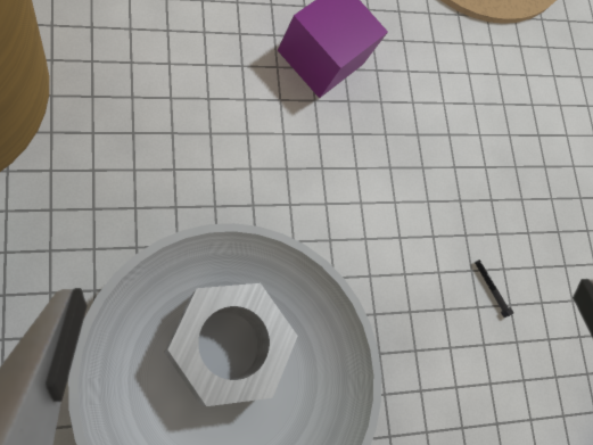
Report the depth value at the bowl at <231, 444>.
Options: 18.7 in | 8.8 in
8.8 in
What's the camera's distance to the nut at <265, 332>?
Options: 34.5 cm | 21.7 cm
21.7 cm
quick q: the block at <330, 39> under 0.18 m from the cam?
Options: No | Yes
No
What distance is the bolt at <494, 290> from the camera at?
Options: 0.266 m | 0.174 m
0.266 m
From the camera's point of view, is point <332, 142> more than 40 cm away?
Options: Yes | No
No
